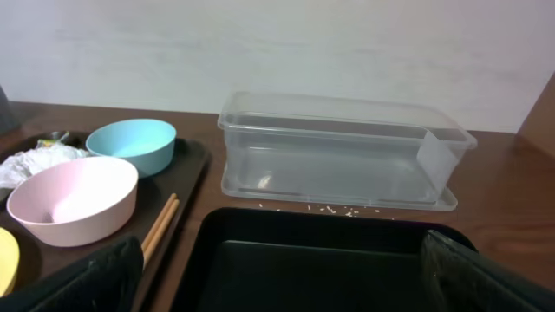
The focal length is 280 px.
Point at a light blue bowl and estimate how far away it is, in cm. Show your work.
Pixel: (135, 139)
Edges: (104, 125), (171, 159)
Apparent span = √((171 − 104)² + (159 − 125)²) = 75 px
Physical span ≈ 11.5 cm
Depth = focal length × physical span ÷ apparent span = 280 × 11.5 ÷ 75 = 42.9 cm
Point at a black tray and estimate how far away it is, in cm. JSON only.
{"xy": [278, 261], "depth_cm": 29.3}
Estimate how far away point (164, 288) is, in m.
0.260
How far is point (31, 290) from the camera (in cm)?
6.0
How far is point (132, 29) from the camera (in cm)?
53.7
